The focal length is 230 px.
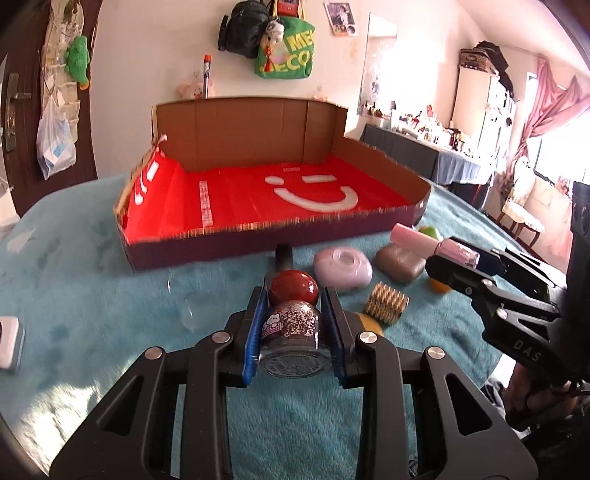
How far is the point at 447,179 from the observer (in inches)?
45.79

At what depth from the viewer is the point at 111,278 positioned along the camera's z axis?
0.16m

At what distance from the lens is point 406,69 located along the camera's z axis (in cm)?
132.6

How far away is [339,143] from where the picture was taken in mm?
436

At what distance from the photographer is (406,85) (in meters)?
1.42

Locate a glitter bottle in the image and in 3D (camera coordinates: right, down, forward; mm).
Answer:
[291, 332], at (0, 40, 88)

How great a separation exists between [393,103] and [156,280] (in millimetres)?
1890

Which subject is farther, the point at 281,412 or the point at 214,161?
the point at 214,161

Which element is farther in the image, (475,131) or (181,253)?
(475,131)

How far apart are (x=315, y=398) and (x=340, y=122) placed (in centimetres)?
45.7

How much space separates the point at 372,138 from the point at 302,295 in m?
1.62

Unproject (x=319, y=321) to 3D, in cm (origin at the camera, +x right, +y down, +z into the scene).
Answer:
(1.2, 3.9, 9.9)

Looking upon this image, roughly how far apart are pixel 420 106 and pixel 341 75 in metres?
0.91

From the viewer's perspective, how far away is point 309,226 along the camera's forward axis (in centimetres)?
20.9

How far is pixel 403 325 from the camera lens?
0.16 meters

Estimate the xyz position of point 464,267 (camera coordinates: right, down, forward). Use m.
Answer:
(0.113, 0.021, 0.119)

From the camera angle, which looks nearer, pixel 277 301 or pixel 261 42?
pixel 277 301

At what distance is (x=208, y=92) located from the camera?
0.94 meters
